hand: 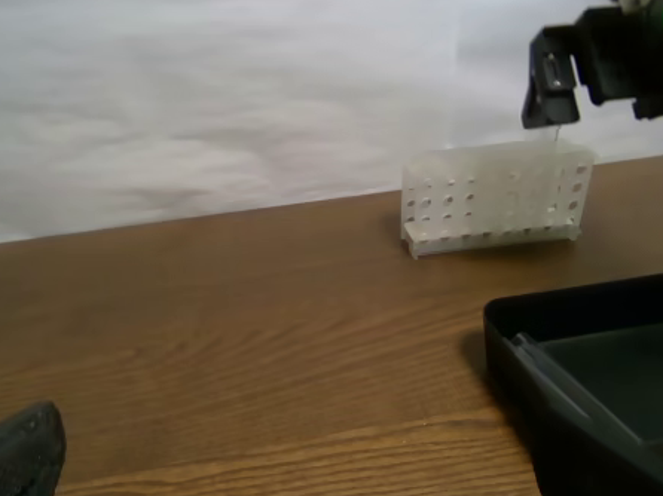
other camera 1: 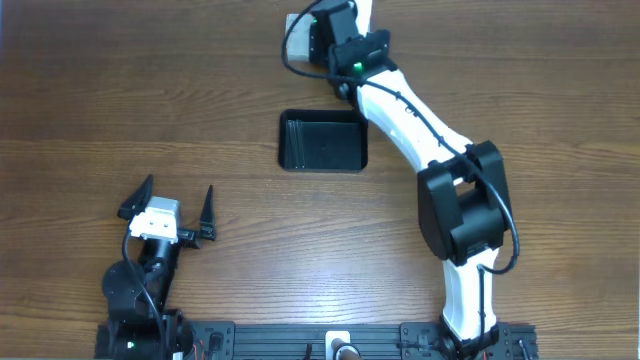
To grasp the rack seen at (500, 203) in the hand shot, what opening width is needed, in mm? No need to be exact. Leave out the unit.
103
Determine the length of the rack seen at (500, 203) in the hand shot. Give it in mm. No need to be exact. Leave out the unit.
186
